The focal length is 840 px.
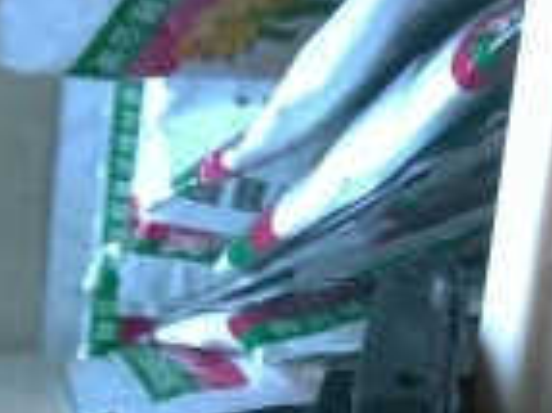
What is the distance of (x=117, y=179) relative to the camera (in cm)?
18.3

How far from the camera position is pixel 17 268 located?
19.4cm

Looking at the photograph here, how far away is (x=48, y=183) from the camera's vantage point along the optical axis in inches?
7.63

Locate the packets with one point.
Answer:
(360, 86)

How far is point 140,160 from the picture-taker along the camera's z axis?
180 mm

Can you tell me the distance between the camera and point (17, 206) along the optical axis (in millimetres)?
193

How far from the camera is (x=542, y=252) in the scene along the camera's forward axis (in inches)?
2.92

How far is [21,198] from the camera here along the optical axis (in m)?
0.193
